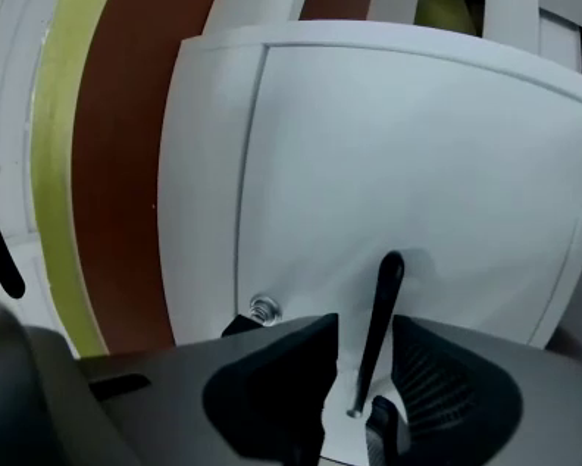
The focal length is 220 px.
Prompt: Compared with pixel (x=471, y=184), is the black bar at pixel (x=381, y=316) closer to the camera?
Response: no

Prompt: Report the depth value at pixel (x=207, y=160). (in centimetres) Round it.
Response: 13 cm

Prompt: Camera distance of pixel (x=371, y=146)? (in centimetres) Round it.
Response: 9 cm

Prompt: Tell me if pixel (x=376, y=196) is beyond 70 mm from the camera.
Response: yes

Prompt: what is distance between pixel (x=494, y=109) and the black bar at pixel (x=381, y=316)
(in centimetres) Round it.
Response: 11 cm

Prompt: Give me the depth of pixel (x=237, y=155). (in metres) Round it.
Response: 0.12 m

